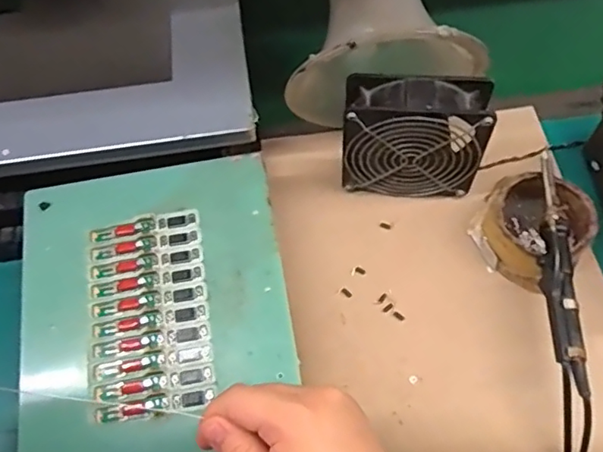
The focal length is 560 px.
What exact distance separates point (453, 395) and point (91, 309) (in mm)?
303

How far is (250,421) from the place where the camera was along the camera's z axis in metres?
0.31

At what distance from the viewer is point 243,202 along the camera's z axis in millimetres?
487

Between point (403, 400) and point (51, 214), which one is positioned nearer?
point (403, 400)

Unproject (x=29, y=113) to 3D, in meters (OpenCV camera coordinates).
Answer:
(-0.270, -0.112, 0.548)

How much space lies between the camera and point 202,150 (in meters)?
0.53

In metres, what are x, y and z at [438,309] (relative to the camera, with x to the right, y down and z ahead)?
(0.117, 0.072, 0.479)

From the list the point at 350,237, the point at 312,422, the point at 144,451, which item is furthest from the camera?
the point at 350,237

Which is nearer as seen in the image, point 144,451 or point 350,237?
point 144,451

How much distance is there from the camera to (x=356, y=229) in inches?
20.74

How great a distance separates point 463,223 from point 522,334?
11.2cm

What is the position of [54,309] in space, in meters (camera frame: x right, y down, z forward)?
(-0.215, 0.072, 0.480)

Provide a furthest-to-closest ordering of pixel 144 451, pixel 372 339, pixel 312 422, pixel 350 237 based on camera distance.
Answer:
pixel 350 237
pixel 372 339
pixel 144 451
pixel 312 422

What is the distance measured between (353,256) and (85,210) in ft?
0.80

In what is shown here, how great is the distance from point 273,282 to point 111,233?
15.2 cm

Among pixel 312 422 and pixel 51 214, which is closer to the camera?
pixel 312 422

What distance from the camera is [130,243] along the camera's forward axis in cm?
48.3

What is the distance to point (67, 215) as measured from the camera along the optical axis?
0.49m

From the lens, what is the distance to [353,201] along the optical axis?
54.1cm

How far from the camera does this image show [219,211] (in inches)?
19.17

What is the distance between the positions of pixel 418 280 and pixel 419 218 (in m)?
0.06

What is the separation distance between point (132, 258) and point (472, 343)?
29.5 cm

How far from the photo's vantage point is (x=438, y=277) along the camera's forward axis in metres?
0.49
